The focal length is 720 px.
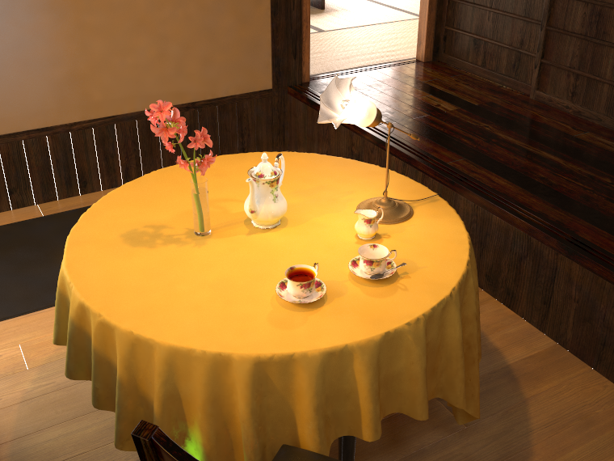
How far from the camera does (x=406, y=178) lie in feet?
8.91

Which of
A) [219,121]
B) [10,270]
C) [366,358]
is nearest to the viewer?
[366,358]

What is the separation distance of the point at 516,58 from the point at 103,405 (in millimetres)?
3387

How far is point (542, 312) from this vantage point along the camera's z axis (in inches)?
118

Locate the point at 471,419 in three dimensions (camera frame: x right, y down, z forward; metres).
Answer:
(0.56, 0.65, 2.47)

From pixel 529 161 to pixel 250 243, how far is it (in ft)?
5.89

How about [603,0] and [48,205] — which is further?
[48,205]

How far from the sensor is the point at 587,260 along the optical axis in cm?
271

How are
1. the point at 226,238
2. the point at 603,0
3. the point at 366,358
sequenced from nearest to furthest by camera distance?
the point at 366,358 → the point at 226,238 → the point at 603,0

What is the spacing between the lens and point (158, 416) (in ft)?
6.26

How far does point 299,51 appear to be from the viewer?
4.45m

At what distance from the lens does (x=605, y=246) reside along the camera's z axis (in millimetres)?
2777

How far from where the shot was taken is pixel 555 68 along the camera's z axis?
4115 millimetres

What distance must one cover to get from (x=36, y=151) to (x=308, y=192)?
78.6 inches

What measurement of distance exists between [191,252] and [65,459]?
0.84m

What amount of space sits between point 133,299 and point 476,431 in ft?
4.26

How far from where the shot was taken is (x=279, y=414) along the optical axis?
1.90 meters

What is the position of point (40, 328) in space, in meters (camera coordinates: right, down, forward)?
(-1.13, 0.41, 3.03)

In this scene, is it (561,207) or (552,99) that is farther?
(552,99)

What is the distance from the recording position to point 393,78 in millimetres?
4673

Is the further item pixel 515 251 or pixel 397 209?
pixel 515 251

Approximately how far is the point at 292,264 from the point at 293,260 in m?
0.03

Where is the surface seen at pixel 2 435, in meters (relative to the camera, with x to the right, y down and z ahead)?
(-1.06, 0.71, 2.50)
